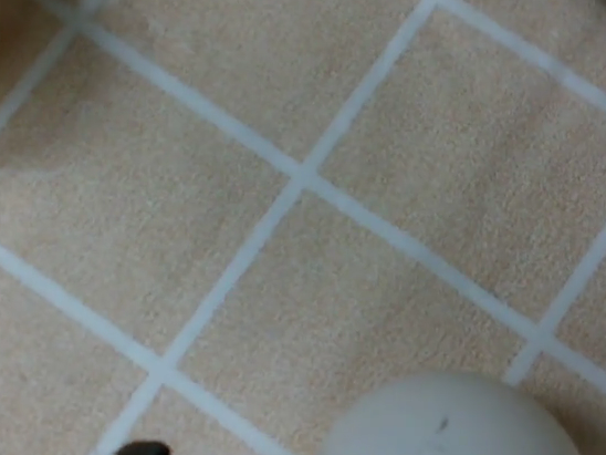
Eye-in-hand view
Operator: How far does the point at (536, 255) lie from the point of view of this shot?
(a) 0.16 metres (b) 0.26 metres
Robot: a
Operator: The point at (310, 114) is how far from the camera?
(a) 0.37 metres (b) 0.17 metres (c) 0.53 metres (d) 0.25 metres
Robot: b
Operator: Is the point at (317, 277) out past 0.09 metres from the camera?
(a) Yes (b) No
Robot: a
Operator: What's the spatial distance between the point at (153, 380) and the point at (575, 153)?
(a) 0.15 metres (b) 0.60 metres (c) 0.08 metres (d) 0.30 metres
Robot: c
